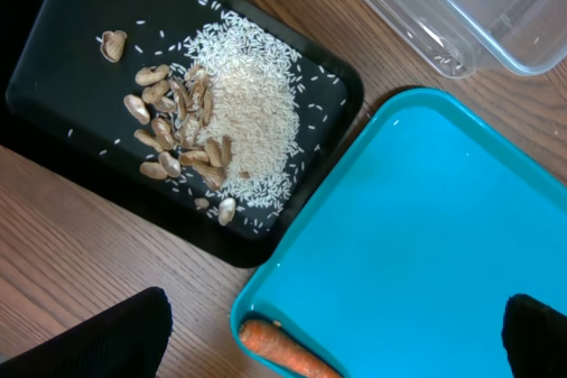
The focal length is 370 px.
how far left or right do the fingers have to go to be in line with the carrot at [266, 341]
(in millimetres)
left 66 millimetres

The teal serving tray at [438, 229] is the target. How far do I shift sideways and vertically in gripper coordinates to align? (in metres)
right 0.094 metres; down 0.120 metres

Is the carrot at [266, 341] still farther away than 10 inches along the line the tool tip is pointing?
nope

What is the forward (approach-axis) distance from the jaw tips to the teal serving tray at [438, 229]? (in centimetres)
21.4 centimetres

